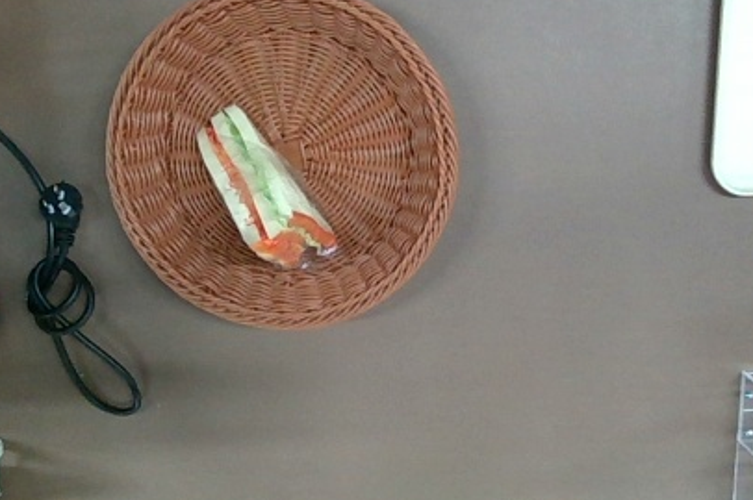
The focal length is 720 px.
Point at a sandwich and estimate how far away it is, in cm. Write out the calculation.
Location: (264, 186)
Edges: (231, 214), (290, 172)
Span in pixels = √((290 - 231)² + (214 - 172)²) = 72 px
True span ≈ 5.7 cm
Depth = focal length × true span / span in pixels = 720 × 5.7 / 72 = 57.0 cm
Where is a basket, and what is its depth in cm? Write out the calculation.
Location: (377, 102)
Edges: (106, 154), (457, 154)
Span in pixels = 457 - 106 = 351 px
True span ≈ 29.6 cm
Depth = focal length × true span / span in pixels = 720 × 29.6 / 351 = 60.7 cm
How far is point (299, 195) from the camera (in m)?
0.577
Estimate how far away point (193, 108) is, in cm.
63.6
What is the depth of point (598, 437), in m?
0.716
